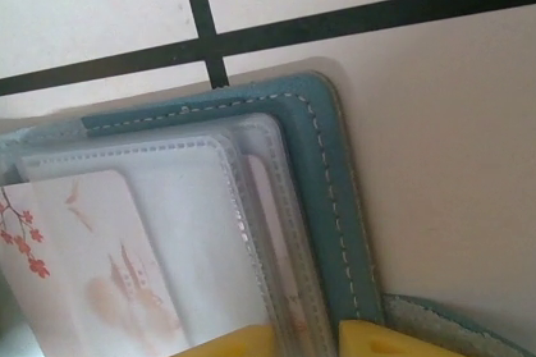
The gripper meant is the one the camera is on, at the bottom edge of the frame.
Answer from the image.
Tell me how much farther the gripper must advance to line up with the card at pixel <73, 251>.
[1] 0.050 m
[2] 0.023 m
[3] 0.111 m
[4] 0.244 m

2

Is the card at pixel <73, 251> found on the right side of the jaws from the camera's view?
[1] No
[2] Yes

1

